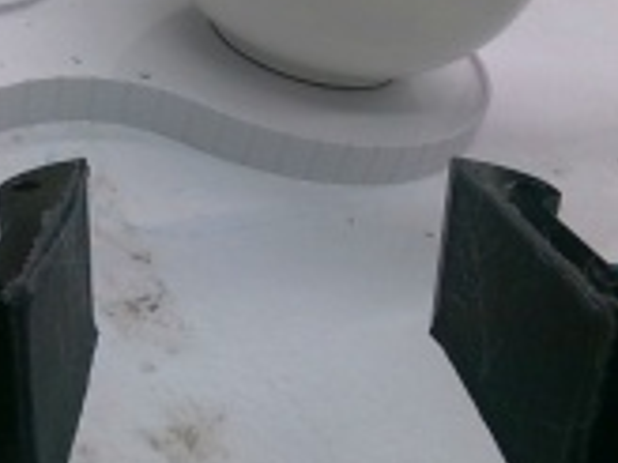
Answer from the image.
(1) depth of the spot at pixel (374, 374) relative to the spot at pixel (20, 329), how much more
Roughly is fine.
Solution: Subtracting the depth of the spot at pixel (20, 329) from that of the spot at pixel (374, 374) gives 0.13 metres.
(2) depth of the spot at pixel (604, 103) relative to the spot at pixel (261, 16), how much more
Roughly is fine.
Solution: Subtracting the depth of the spot at pixel (261, 16) from that of the spot at pixel (604, 103) gives 0.14 metres.
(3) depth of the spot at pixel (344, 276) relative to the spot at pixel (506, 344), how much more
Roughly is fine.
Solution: Subtracting the depth of the spot at pixel (506, 344) from that of the spot at pixel (344, 276) gives 0.13 metres.
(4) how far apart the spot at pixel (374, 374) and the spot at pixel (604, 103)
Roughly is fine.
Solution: From the spot at pixel (374, 374) to the spot at pixel (604, 103) it is 0.23 metres.
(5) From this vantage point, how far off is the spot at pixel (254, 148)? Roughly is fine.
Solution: From the viewpoint of this photo, the spot at pixel (254, 148) is 0.25 metres away.
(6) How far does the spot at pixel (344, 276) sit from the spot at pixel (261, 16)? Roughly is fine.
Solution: As the crow flies, the spot at pixel (261, 16) to the spot at pixel (344, 276) is 0.08 metres.
